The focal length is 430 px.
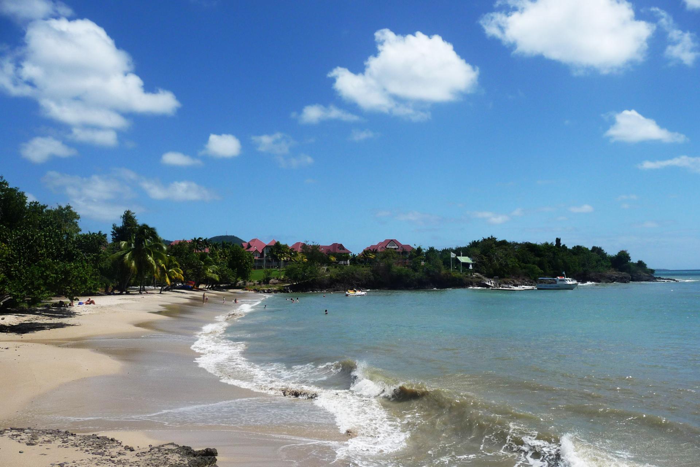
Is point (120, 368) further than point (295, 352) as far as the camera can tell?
No

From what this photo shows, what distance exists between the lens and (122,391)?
11562 millimetres

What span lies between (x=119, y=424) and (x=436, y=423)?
22.6ft

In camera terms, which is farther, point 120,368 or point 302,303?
point 302,303

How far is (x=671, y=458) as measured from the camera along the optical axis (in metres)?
8.31

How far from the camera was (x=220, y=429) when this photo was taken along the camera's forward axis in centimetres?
902

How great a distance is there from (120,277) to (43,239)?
25348 millimetres

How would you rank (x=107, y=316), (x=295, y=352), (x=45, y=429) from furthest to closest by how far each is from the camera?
(x=107, y=316)
(x=295, y=352)
(x=45, y=429)

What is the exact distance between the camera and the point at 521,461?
8.16 meters

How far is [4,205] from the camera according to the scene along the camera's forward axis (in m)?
38.4

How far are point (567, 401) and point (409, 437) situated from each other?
5.22 m

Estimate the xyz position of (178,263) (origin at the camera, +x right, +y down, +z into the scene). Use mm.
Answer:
(-24849, 4348, 62688)

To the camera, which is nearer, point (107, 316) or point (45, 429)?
point (45, 429)

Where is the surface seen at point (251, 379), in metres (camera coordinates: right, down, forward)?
(-3.26, 4.79, 14.27)

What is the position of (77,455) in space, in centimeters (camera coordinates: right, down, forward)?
(-414, 337, 659)

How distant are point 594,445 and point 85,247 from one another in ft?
148

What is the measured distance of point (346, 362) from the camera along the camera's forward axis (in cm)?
1659

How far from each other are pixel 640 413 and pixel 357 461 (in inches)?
301

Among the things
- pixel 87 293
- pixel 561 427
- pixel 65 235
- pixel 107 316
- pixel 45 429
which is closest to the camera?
pixel 45 429

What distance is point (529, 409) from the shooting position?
1099cm

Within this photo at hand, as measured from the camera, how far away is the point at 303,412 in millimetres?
10867

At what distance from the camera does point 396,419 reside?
10570 millimetres

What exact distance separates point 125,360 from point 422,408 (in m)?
10.9
